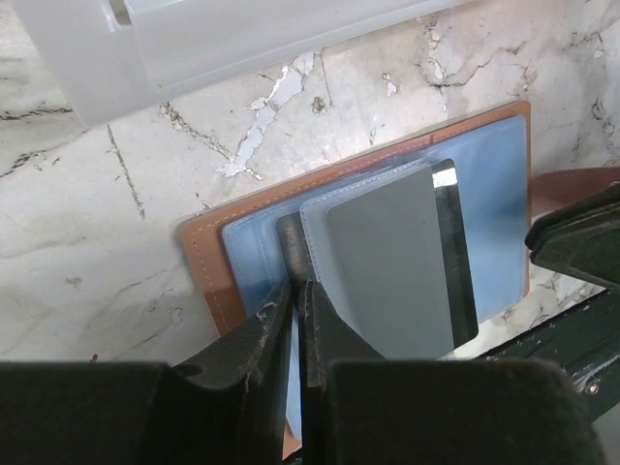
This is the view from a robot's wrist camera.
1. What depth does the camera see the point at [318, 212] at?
About 14.8 cm.
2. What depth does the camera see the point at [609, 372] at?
About 31.2 cm.
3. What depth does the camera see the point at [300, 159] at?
About 14.5 cm.
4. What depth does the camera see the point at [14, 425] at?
About 3.1 cm.
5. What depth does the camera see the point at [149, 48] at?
About 7.9 cm.
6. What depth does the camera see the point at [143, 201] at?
About 12.5 cm.
